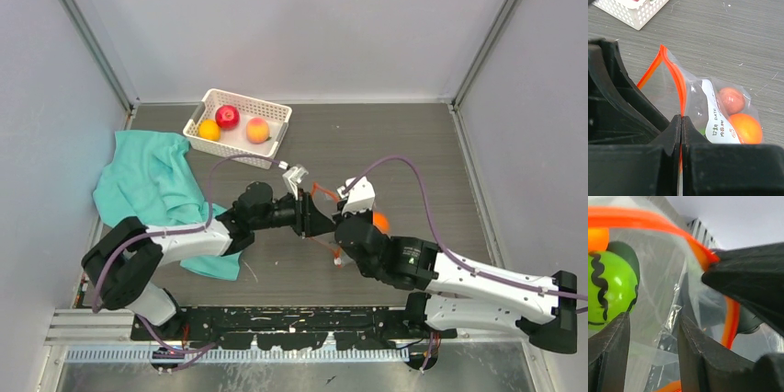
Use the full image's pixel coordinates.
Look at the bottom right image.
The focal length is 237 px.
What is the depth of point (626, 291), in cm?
23.8
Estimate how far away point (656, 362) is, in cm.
37.0
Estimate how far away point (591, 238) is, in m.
0.272
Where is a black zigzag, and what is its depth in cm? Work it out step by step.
Position in the image: (601, 284)
Endpoints: (593, 252), (607, 317)
Span in pixels = √((607 - 593)² + (317 - 252)²) = 66 px
Physical span ≈ 6.8 cm
Distance from the camera = focal length × physical span / span in pixels = 237 × 6.8 / 66 = 24.4 cm
